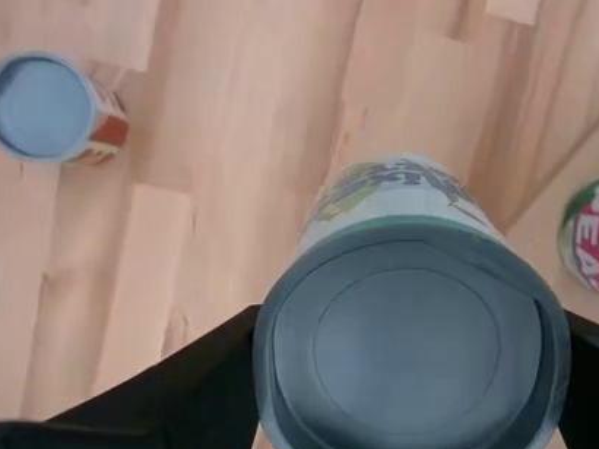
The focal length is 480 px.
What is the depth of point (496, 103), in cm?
37.0
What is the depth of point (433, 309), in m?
0.097
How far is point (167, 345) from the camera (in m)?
0.356
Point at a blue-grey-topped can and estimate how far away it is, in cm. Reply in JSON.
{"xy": [412, 335], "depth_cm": 9.9}
